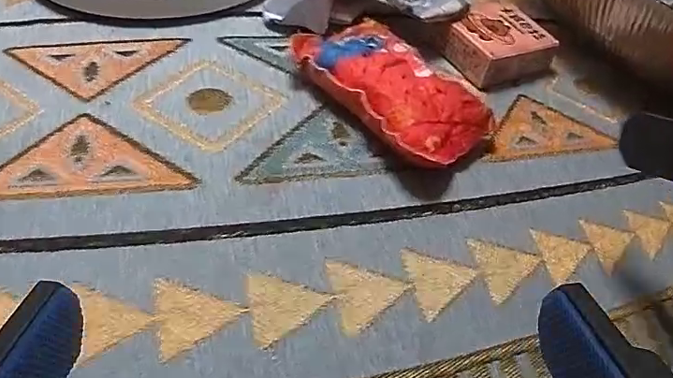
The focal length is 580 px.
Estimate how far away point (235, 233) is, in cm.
18.5
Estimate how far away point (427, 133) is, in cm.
21.1
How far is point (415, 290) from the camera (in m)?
0.178
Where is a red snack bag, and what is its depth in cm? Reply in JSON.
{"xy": [429, 118], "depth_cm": 21.5}
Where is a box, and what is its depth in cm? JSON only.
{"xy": [496, 42], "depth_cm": 26.4}
